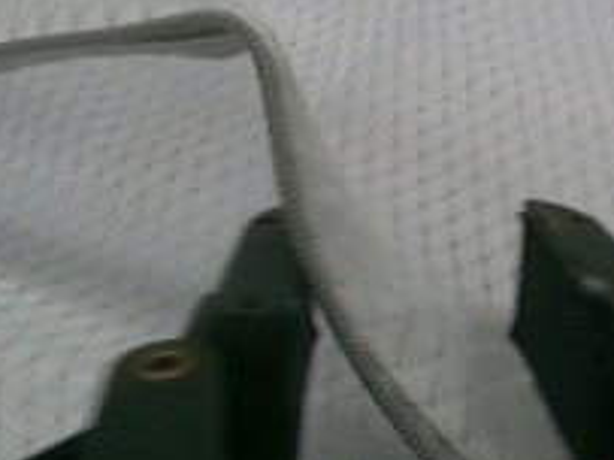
what is distance of point (612, 52) to the camera
[inches] 6.4 in, roughly.
Please give distance of point (612, 52) from point (95, 231). [inches] ~5.4 in
Find the distance between point (95, 231) and the camera. [inches] Depth: 6.3 in.
Looking at this photo, what's the depth of point (470, 101), in inches? It's roughly 6.4 in from the lens.
